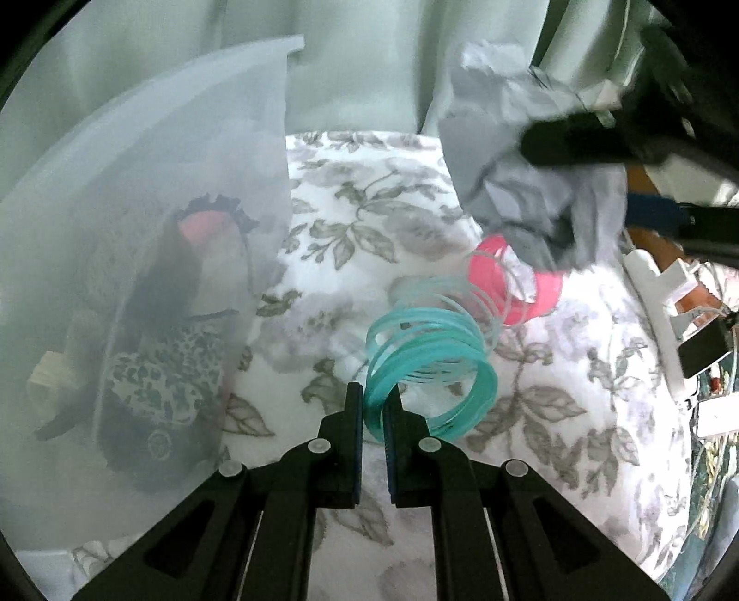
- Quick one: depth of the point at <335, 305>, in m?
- Close to 0.207 m.
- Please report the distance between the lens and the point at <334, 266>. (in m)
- That's 0.225 m.
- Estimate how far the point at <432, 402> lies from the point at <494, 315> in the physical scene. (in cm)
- Around 8.3 cm.
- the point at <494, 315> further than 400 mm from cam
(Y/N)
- N.
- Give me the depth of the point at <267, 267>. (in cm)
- Around 21.1 cm.
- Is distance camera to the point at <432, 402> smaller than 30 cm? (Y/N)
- Y.
